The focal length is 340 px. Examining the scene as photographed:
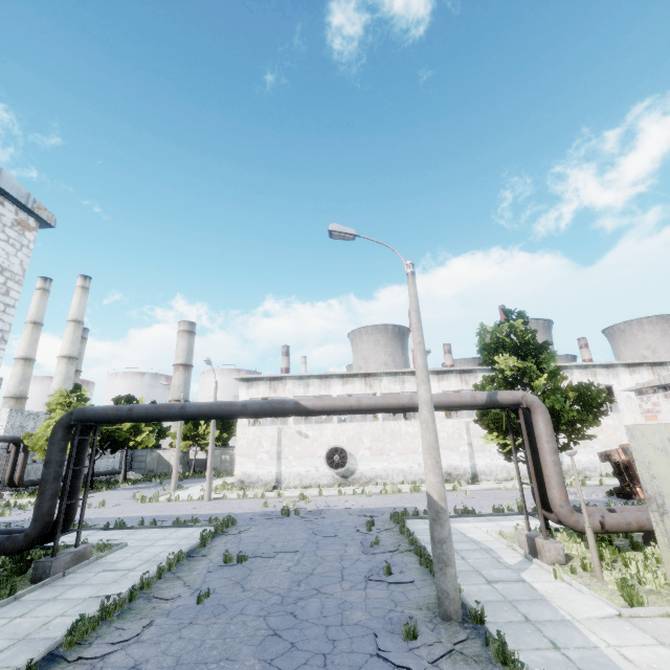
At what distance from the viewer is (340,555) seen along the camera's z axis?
467 inches

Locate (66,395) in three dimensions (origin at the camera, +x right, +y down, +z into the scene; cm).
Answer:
(-2610, 585, 3256)

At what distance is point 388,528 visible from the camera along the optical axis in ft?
49.8

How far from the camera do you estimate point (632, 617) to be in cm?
725

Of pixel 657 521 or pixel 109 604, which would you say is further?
pixel 109 604

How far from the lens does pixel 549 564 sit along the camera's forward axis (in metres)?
10.2

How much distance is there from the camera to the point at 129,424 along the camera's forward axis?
119 feet

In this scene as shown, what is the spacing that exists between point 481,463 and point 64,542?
28.6 meters

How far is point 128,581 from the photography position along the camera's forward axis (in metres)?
10.1

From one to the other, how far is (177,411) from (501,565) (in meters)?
11.7

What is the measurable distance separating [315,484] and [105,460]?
33.9 metres

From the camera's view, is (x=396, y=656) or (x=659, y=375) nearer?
(x=396, y=656)

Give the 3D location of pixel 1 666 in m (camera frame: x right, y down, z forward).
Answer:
(-6.34, 6.30, 6.37)

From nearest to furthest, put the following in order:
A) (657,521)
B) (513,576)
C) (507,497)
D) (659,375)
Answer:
1. (657,521)
2. (513,576)
3. (507,497)
4. (659,375)

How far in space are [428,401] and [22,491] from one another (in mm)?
39579

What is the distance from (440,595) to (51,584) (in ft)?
37.5

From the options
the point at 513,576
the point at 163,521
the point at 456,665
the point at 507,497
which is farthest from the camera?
the point at 507,497

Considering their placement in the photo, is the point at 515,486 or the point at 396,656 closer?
the point at 396,656

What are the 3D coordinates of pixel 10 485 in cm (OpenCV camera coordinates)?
(-3013, 1397, 3116)

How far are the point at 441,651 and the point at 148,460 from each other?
5216 cm

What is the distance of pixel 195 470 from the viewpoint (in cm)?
4841

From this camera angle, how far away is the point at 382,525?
1588 cm

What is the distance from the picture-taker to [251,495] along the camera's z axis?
85.7 feet
